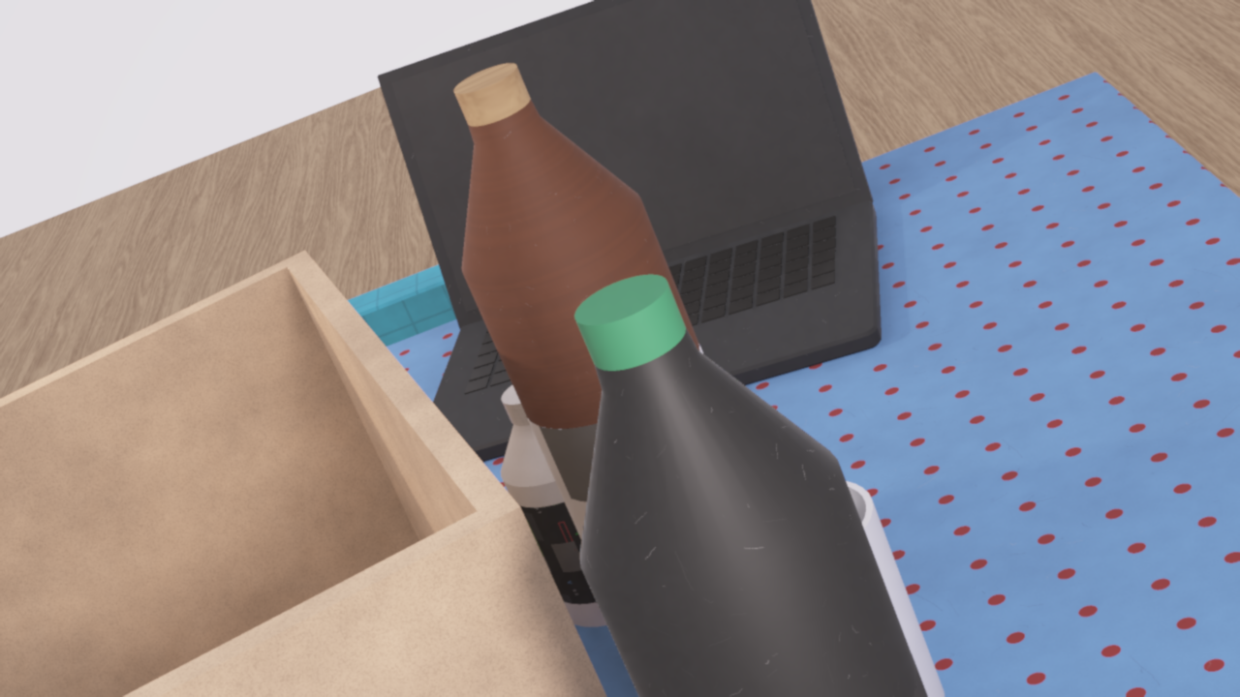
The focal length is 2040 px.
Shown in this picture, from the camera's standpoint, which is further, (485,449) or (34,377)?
(34,377)

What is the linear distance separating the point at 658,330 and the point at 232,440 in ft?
1.752

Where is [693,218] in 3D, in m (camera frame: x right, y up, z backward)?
(0.052, 0.093, -1.449)

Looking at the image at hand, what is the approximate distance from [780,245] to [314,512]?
0.434 m

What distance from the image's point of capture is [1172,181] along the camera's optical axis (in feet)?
4.251

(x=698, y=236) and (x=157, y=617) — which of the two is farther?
(x=698, y=236)

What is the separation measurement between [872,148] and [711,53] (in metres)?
2.200

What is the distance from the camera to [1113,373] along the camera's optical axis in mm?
1109

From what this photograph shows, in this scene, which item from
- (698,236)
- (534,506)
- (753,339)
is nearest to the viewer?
(534,506)

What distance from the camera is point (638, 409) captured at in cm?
61.0

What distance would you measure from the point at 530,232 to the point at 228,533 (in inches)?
12.30

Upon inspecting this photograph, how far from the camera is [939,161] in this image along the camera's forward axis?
4.826 ft

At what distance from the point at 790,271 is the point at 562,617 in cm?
64.9

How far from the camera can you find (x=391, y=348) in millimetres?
1544

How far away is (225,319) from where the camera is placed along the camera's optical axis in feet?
3.506

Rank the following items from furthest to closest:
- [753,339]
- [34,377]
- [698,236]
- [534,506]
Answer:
[34,377]
[698,236]
[753,339]
[534,506]

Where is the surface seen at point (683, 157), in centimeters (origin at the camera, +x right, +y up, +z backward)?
(4.5, 13.6, -144.4)

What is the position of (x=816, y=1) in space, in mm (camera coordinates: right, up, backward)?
(435, 771, -4520)

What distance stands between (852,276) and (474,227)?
0.464 m

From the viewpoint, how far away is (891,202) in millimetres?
1435

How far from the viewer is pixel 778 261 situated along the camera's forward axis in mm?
1382

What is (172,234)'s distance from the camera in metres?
4.777
